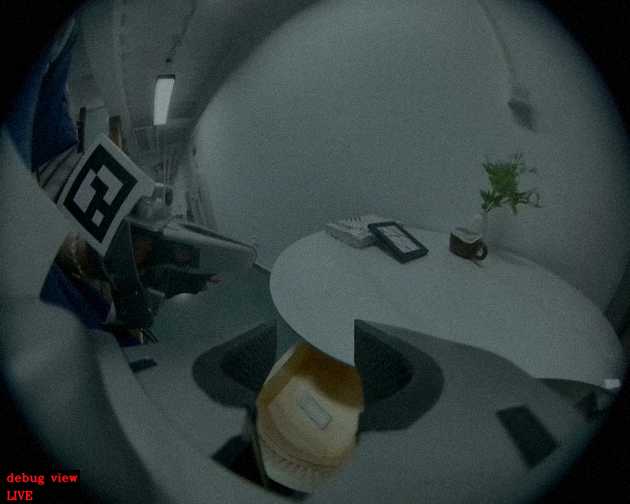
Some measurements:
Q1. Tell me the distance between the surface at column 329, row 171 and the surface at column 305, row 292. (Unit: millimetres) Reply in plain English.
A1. Close to 660 mm.

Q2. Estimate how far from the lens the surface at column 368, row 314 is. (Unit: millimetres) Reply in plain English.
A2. 214 mm or so.

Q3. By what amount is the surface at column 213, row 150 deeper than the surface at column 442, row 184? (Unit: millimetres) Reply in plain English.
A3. I'd say 1056 mm.

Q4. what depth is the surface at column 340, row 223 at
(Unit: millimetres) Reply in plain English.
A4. 513 mm from the camera.

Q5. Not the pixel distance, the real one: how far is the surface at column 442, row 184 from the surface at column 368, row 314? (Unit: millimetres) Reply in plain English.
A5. Looks like 570 mm.

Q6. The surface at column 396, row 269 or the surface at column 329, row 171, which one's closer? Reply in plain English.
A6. The surface at column 396, row 269 is nearer the lens.

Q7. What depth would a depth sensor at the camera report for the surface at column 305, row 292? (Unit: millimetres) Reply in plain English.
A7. Somewhere near 272 mm.

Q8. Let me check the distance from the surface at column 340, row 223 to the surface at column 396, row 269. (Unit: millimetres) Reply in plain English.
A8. Around 260 mm, point to point.

